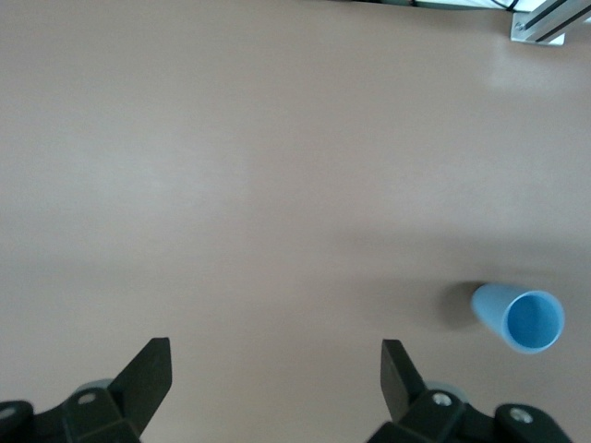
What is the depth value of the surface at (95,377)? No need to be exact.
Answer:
Close to 54 cm.
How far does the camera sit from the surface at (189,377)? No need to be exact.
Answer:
Roughly 55 cm.
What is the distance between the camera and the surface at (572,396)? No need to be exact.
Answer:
Estimated at 56 cm.
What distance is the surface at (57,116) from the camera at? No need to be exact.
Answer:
It's about 52 cm away.
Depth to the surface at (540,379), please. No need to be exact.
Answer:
Roughly 56 cm from the viewpoint.
